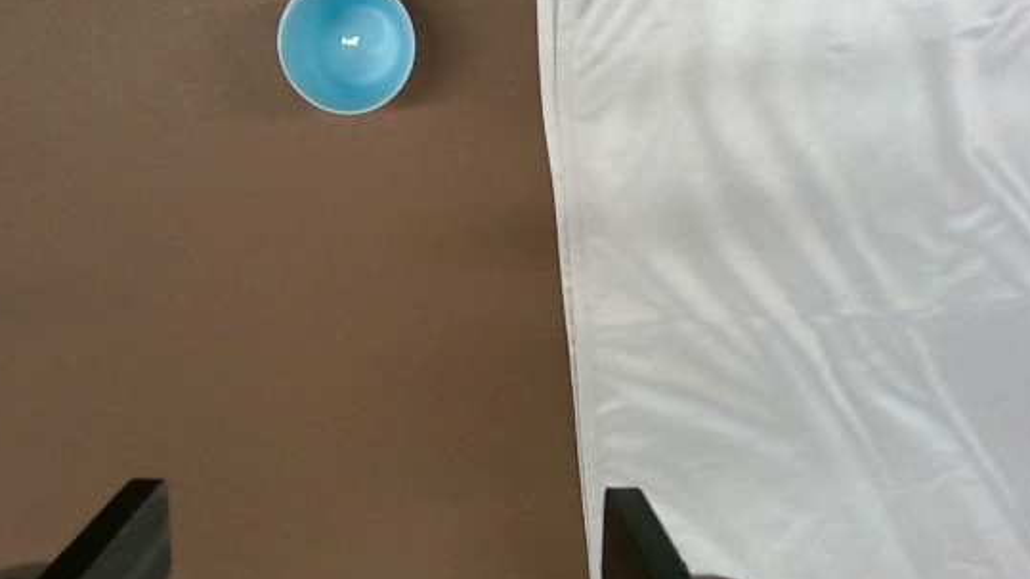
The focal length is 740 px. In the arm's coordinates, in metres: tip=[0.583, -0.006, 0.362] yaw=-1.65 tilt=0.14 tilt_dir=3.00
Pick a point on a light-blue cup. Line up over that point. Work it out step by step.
Light-blue cup: at (344, 41)
Where the gripper would land: (423, 213)
Offset right in the image ≈ -0.049 m
Offset up in the image ≈ 0.119 m
Image right, in the arm's axes = (cos(yaw), sin(yaw)) = (cos(-1.65), sin(-1.65)) = (-0.079, -0.997)
Image up, in the arm's axes = (-sin(yaw), cos(yaw)) = (0.997, -0.079)
Move = offset right · image right + offset up · image up = -0.049 · (-0.079, -0.997) + 0.119 · (0.997, -0.079) = (0.123, 0.039) m
Goal = tip + move = (0.583, -0.006) + (0.123, 0.039) = (0.706, 0.033) m
Length of the move = √(0.123² + 0.039²) = 0.129 m
Lined up before the move (within 0.02 m)? 0.129 ≥ 0.02, so no
